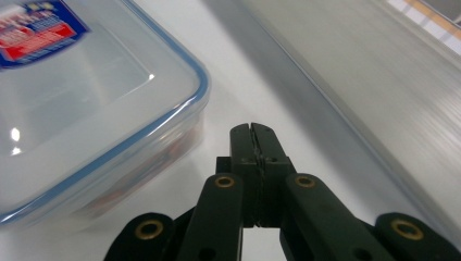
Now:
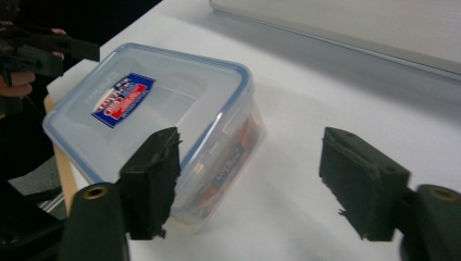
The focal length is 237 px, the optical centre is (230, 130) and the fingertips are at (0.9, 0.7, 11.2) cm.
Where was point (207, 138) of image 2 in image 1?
[131, 147]
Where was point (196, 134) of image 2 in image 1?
[120, 132]
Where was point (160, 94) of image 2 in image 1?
[89, 53]
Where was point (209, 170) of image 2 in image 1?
[118, 180]
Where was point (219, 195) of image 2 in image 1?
[122, 198]
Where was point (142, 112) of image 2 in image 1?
[54, 69]
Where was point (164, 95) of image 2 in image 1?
[94, 59]
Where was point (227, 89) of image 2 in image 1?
[179, 91]
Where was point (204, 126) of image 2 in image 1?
[134, 128]
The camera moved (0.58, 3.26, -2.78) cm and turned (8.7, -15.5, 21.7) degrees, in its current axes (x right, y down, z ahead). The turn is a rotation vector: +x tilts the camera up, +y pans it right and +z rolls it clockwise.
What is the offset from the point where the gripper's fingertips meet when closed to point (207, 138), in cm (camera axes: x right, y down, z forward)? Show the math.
In image 1: (131, 147)
Lens distortion: small
Without the rotation = (131, 147) rotated by (-8.7, 15.5, -21.7) degrees = (216, 204)
Disparity in y = 204 - 138 = 66 px
Pixels from centre = 204 - 130 = 74 px
Depth = (focal length * move down - pixels from centre * move ahead) / disparity = (237 * 3.26 - 74 * (-2.78)) / 66 = (772.62 - (-205.72)) / 66 = 978.34 / 66 = 14.8 cm
Right of the camera = (x - centre x) * depth / focal length = (207 - 230) * 14.8 / 237 = -1.4 cm
Down from the camera = (y - centre y) * depth / focal length = (138 - 130) * 14.8 / 237 = 0.5 cm
From the fingertips = (right, down, depth) - fingertips = (-1.4, 0.5, 14.8) - (0.9, 0.7, 11.2) = (-2.3, -0.2, 3.6) cm
Is that point where the fingertips would close? no
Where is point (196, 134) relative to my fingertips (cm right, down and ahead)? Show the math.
In image 1: (120, 132)
Lens distortion: small
Without the rotation = (120, 132) rotated by (-8.7, 15.5, -21.7) degrees = (202, 193)
Disparity in y = 193 - 134 = 59 px
Pixels from centre = 193 - 130 = 63 px
Depth = (focal length * move down - pixels from centre * move ahead) / disparity = (237 * 3.26 - 63 * (-2.78)) / 59 = (772.62 - (-175.14)) / 59 = 947.76 / 59 = 16.1 cm
Right of the camera = (x - centre x) * depth / focal length = (196 - 230) * 16.1 / 237 = -2.3 cm
Down from the camera = (y - centre y) * depth / focal length = (134 - 130) * 16.1 / 237 = 0.3 cm
From the fingertips = (right, down, depth) - fingertips = (-2.3, 0.3, 16.1) - (0.9, 0.7, 11.2) = (-3.2, -0.4, 4.9) cm
Is that point where the fingertips would close? no
